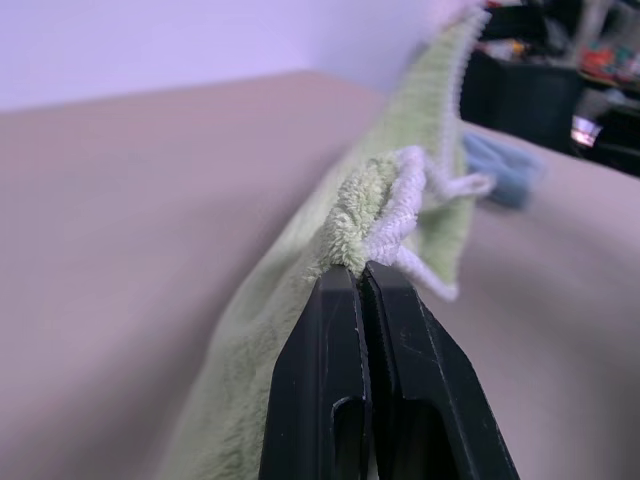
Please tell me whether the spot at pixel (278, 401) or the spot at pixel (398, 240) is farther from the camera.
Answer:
The spot at pixel (398, 240)
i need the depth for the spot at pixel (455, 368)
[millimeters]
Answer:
63 mm
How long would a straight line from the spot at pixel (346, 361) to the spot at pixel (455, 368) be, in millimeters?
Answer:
18 mm
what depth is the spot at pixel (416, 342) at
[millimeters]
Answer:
65 mm
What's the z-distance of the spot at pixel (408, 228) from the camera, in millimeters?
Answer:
107 mm
